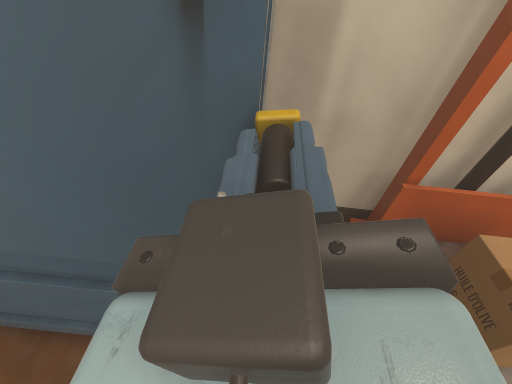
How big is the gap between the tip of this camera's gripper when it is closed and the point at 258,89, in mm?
39

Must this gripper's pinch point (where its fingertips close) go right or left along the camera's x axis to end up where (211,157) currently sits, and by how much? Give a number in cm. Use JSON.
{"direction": "left", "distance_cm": 5.1}

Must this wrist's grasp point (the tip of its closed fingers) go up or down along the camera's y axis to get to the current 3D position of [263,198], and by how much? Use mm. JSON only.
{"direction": "down", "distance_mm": 33}

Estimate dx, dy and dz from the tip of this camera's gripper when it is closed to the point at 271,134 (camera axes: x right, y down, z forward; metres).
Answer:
(-0.004, -0.004, -0.009)

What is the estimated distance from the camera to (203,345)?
0.119 feet

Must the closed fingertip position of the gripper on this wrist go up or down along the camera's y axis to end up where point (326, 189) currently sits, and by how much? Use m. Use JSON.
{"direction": "down", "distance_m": 0.030}

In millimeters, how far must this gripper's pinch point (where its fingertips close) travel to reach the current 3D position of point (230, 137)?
46

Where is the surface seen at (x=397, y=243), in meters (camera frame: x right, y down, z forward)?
(0.038, 0.014, 0.064)

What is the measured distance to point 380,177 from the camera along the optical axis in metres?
1.043

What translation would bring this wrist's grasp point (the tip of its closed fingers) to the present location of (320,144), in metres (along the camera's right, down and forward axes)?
(0.245, -0.159, 0.795)

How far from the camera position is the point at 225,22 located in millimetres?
132

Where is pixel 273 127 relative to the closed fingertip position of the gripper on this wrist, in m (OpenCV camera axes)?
(-0.003, -0.010, -0.004)

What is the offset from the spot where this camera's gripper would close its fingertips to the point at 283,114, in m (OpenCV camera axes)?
(0.004, -0.019, -0.001)

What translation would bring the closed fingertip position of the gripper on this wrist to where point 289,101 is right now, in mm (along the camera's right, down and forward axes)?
(104, -289, 683)

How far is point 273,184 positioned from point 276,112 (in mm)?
63

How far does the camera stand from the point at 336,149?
37.80 inches

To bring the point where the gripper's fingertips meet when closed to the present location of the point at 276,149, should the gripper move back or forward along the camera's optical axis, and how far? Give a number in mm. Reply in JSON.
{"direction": "back", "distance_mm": 22}

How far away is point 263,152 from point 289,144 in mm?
17

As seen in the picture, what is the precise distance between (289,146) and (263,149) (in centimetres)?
1.5

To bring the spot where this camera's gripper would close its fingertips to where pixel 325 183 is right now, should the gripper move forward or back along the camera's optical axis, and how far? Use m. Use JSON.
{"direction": "back", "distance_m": 0.055}
